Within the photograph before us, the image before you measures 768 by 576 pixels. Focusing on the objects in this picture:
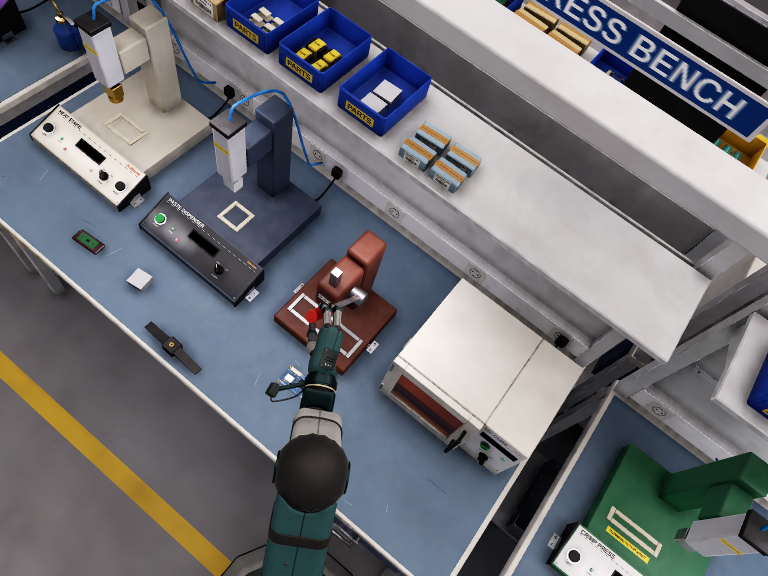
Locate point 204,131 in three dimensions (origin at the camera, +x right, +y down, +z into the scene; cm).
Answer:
(-58.9, -51.3, 192.9)

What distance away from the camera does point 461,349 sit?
4.957 feet

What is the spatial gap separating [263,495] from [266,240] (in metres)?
1.098

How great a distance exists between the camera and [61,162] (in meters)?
1.809

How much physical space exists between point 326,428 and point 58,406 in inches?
75.64

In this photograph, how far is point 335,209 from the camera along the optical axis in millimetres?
1923

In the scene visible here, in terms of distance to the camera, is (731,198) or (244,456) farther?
(244,456)

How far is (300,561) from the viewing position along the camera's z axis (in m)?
0.760

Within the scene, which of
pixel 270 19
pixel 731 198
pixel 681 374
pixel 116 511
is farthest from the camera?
pixel 116 511

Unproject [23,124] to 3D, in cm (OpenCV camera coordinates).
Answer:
(-125.5, -56.9, 204.8)

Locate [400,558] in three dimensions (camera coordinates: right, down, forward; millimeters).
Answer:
(42, 684, 1487)

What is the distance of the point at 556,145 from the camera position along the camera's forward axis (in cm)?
150.9

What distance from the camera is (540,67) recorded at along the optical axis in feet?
2.283

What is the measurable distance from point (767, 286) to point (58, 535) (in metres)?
2.381

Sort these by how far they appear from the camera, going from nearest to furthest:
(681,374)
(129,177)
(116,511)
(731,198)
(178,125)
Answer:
(731,198)
(681,374)
(129,177)
(178,125)
(116,511)

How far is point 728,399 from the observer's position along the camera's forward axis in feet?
3.824

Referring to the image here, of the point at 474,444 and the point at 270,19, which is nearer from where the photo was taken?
the point at 270,19

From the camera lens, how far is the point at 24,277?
2.520m

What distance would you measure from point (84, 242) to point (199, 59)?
734 millimetres

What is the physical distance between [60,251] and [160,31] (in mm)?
690

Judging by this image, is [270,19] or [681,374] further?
[681,374]

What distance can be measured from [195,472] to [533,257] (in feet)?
5.521

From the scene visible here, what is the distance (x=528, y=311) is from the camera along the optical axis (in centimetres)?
179.1
